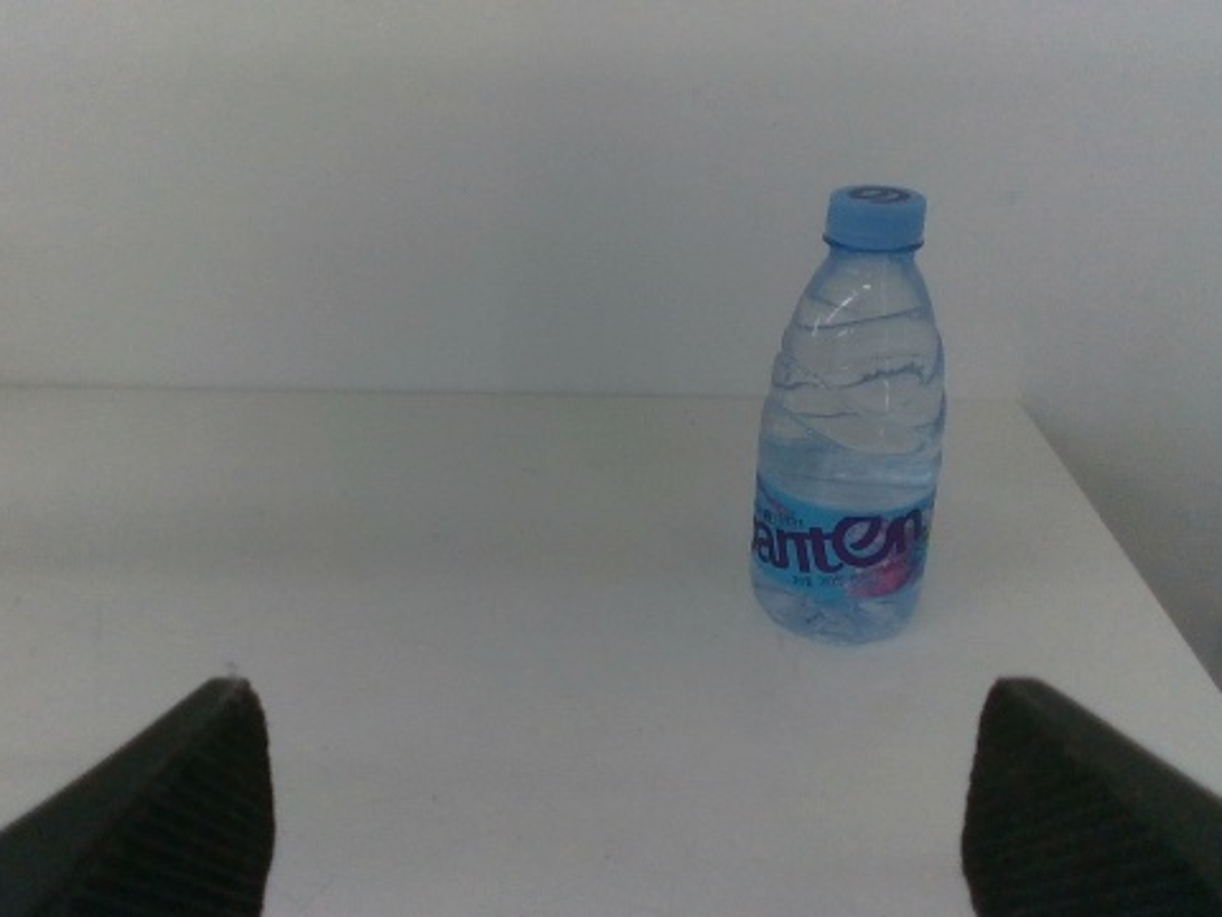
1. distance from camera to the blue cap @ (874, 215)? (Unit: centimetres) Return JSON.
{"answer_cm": 37.8}
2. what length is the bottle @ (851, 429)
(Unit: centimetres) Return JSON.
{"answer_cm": 17.0}
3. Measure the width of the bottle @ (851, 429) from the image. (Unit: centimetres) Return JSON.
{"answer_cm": 6.3}
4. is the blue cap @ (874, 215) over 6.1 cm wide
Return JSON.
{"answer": false}
